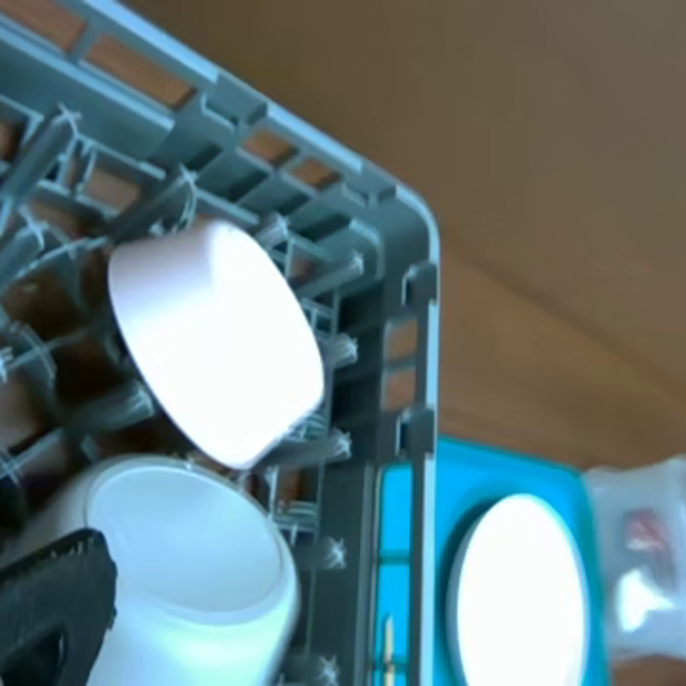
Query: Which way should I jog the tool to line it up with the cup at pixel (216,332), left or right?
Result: left
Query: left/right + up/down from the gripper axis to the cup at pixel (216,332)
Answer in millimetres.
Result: 79 millimetres to the left, then 34 millimetres down
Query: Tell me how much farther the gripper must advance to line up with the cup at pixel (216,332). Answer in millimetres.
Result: 157 millimetres
